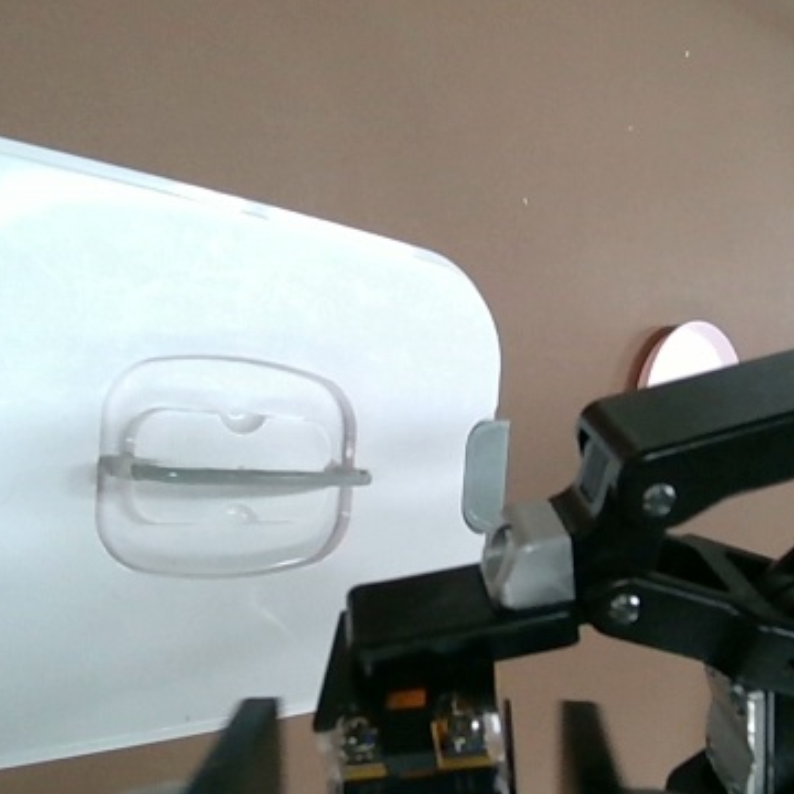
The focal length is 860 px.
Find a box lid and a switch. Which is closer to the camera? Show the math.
Box lid: pixel (5, 466), depth ~ 31.6 cm
Switch: pixel (424, 759), depth ~ 13.4 cm
Comparison: 13.4 < 31.6
Closer to the camera: switch
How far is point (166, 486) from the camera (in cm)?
35.8
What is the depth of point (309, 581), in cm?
41.6
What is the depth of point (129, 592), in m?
0.353
